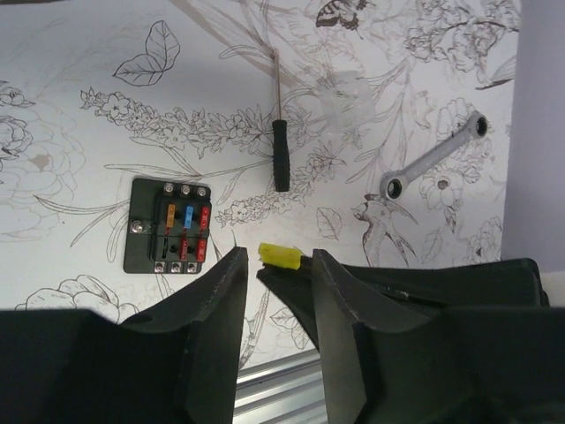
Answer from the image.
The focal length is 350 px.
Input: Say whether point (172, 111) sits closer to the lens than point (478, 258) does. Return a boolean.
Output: True
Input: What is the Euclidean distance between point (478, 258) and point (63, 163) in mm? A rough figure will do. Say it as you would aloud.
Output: Five hundred ninety-three millimetres
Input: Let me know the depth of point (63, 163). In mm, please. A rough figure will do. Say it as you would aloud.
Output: Two hundred seventy-seven millimetres
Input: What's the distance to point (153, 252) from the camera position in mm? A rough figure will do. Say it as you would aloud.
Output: Three hundred six millimetres
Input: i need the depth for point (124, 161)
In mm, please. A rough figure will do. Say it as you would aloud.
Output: Two hundred ninety-nine millimetres
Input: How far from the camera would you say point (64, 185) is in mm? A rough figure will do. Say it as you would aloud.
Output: Two hundred seventy-nine millimetres
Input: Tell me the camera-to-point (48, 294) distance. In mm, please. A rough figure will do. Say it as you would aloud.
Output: Two hundred eighty-two millimetres
